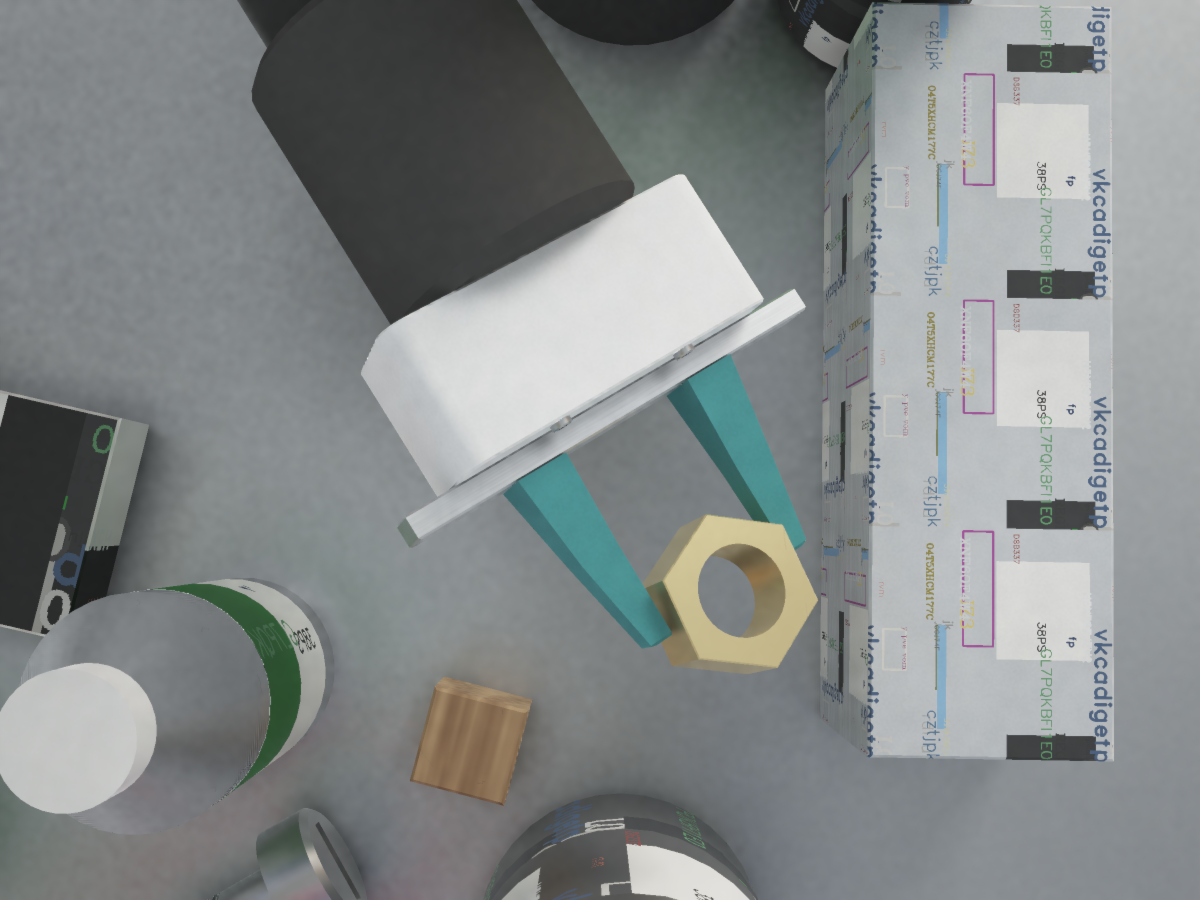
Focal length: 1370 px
(1) Which would the camera see as farther away: the box @ column 969, row 385 or the nut @ column 768, row 581?
A: the nut
B: the box
Solution: B
(2) does the cube @ column 471, row 740 exceed 20 centimeters in distance from the camera
A: No
B: Yes
Solution: B
(3) Is it the case that the bottle @ column 164, row 702 is closer to the camera than the surface at column 316, row 225?
A: No
B: Yes
Solution: B
(4) How much farther into the scene does the surface at column 980, row 885 lie than the surface at column 204, row 707?
A: 35.9 centimeters
B: 11.3 centimeters
C: 20.2 centimeters
Solution: B
(5) How far away does the surface at column 1119, row 298 sit from the point where this was shot?
A: 44.0 centimeters
B: 9.9 centimeters
C: 20.9 centimeters
Solution: A
(6) What distance is the surface at column 493, row 243 from the camera at?
A: 13.1 centimeters
B: 28.1 centimeters
Solution: B
(7) Depth to the surface at column 283, row 859, please.
A: 21.8 centimeters
B: 39.4 centimeters
C: 128.4 centimeters
D: 71.1 centimeters
Solution: B
